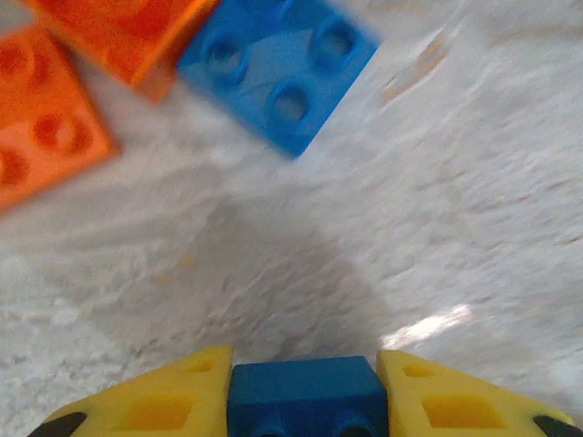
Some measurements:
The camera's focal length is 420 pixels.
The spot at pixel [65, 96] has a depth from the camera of 9.0 cm.
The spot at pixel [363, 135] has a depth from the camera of 10.8 cm.
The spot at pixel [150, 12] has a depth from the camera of 8.1 cm.
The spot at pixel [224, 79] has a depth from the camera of 8.4 cm.
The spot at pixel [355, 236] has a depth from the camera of 10.9 cm.
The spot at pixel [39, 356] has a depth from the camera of 10.4 cm.
